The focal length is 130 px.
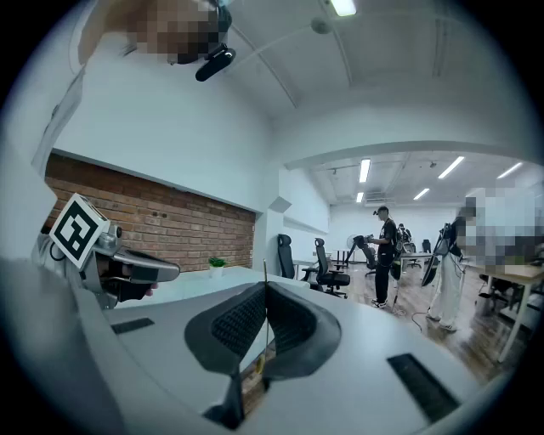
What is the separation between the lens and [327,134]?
53.78 inches

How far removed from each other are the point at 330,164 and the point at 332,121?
5.679 feet

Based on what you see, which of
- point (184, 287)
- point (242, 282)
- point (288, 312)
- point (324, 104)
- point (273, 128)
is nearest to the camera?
point (288, 312)

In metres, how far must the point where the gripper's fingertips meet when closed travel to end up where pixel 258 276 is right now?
1.06

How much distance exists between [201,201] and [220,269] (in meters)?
0.61

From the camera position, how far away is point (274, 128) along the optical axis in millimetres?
1834

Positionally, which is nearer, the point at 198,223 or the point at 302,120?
the point at 198,223

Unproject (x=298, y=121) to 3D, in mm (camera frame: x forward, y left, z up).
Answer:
(1605, -399, 1429)

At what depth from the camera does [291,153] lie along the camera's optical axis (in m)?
1.61

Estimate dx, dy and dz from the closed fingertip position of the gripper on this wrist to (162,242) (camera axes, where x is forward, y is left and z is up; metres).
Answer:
(0.671, 0.794, -0.118)

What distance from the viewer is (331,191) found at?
14.526ft

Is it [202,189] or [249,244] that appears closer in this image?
[202,189]

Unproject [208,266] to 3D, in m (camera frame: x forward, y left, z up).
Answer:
(1.093, 0.585, -0.439)

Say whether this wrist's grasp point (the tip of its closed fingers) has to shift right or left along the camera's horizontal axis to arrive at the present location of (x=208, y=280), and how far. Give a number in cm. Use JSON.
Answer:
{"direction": "left", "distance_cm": 44.6}

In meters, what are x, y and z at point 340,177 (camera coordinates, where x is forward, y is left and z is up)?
(3.479, -2.053, 1.234)

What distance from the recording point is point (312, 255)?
3.75m

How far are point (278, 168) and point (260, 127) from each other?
685 mm

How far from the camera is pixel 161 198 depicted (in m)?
0.77

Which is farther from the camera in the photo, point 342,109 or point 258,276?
point 342,109

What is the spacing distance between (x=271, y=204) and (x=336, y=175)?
281.3cm

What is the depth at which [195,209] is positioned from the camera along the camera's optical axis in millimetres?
1021

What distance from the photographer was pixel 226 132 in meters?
1.11

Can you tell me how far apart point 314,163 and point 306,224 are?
5.212ft

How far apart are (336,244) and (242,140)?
195.62 inches

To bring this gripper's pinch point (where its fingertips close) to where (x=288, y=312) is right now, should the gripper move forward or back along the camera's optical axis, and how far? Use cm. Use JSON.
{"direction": "back", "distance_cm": 2.6}

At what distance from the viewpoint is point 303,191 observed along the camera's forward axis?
2.86m

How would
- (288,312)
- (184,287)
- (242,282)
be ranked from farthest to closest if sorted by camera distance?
(242,282) → (184,287) → (288,312)
